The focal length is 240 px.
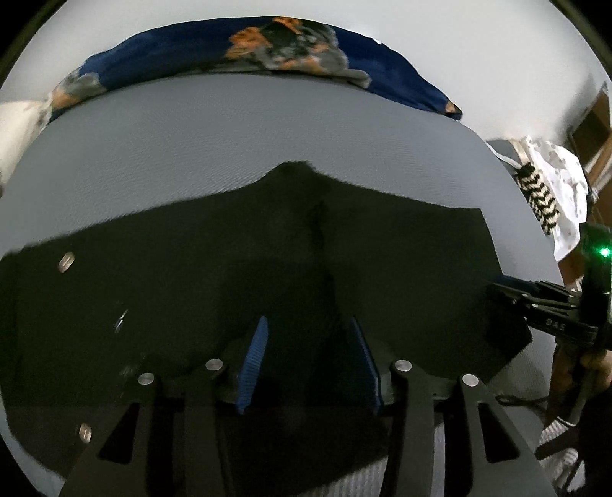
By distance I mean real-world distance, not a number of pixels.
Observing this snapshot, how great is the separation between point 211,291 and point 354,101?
1.298ft

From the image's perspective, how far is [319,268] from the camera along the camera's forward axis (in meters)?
0.170

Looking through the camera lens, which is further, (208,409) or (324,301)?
(324,301)

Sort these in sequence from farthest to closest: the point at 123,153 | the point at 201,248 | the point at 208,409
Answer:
the point at 123,153 > the point at 201,248 > the point at 208,409

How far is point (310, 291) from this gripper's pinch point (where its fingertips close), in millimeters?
33

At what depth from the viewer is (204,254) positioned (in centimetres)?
15.3

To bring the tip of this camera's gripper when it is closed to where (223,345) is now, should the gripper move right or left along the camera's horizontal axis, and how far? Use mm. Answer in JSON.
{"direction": "left", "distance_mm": 51}

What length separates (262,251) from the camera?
6.47 inches

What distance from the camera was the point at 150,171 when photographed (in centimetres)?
18.3

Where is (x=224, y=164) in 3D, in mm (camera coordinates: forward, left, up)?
(206, 80, 92)

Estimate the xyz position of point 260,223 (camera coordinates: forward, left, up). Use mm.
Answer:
(172, 35, 27)

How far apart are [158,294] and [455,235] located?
0.293 metres

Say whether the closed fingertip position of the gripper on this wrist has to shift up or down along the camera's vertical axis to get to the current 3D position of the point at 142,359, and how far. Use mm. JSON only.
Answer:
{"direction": "down", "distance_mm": 27}

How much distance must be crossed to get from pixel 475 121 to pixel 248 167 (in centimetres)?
88.1

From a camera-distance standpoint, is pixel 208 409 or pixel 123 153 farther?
pixel 123 153

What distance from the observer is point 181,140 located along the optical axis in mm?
210

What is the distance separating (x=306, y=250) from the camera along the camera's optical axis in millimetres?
173

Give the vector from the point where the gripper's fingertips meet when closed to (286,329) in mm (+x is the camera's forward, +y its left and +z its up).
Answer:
(15, 12, -10)

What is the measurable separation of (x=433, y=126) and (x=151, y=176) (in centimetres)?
53.4

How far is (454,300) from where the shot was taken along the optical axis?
0.625 ft

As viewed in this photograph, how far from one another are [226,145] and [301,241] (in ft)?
0.462

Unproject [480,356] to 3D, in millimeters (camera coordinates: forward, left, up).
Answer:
(172, -173, -96)

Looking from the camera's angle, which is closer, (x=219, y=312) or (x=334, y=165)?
(x=219, y=312)

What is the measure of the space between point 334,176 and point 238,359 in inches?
7.93

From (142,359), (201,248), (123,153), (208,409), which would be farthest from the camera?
(123,153)

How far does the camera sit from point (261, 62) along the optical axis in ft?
1.008

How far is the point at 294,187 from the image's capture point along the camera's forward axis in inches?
7.22
